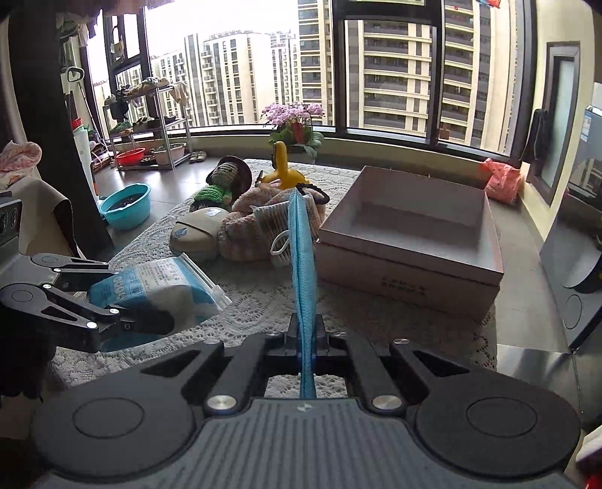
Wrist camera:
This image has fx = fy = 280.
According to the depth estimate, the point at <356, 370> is 0.08 metres from the camera.
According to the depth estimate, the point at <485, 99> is 1.40 metres from the camera.
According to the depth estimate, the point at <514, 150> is 1.47 metres from the camera.
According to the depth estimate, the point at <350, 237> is 0.27 metres from the camera.
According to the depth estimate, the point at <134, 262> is 0.37 metres from the camera.
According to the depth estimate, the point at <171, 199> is 1.79 metres from the camera.
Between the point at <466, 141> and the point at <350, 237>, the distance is 1.95 metres.
